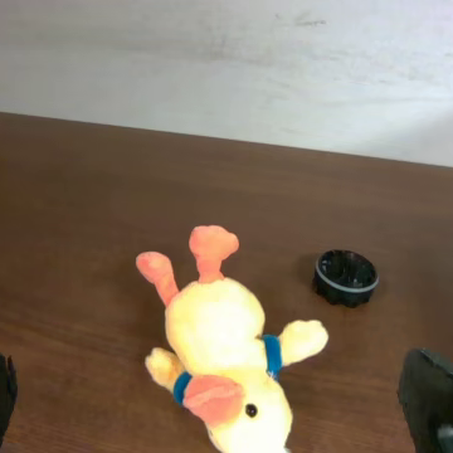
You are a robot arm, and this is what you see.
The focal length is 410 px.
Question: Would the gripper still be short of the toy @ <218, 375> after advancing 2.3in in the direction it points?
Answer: Yes.

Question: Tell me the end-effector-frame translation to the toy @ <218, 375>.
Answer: Right by 0.2in, down by 4.2in, forward by 4.0in.

